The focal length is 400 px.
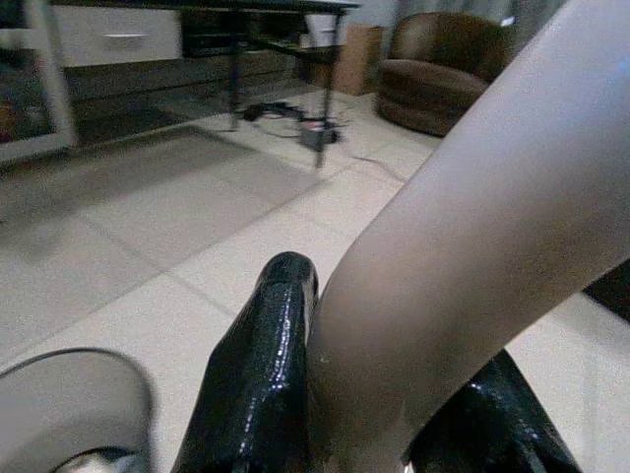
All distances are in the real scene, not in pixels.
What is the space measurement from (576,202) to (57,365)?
2.186ft

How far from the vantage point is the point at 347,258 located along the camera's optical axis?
0.202 ft

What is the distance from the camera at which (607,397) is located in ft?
2.820

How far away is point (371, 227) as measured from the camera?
0.062 m

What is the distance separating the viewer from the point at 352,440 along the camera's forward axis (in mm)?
61

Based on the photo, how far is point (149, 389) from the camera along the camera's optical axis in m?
0.544

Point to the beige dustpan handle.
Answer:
(463, 247)

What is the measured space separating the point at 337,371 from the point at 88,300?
1019 millimetres

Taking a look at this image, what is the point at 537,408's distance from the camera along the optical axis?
6.3 cm

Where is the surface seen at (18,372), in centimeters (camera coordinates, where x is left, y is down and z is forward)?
(40.1, 18.8, 53.9)

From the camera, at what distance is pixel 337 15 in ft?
4.223

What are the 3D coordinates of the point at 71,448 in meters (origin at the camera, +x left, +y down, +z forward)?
(0.396, 0.350, 0.651)

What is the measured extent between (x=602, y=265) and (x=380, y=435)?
0.046 meters

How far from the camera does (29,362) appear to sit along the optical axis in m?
0.542
